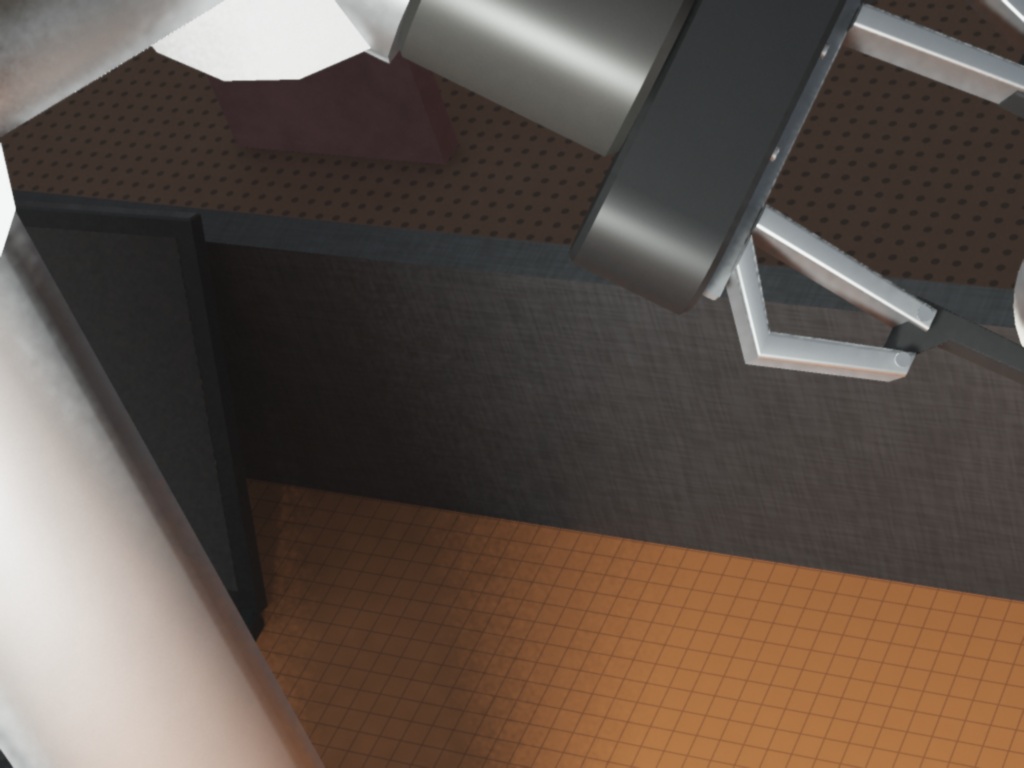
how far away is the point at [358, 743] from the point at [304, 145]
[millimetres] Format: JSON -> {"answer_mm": 1656}
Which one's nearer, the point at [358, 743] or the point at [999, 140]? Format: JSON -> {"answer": "point at [358, 743]"}
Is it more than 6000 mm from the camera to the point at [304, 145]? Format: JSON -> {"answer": false}
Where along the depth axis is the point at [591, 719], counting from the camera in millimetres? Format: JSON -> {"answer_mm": 1074}
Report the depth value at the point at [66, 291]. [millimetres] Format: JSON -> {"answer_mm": 1127}
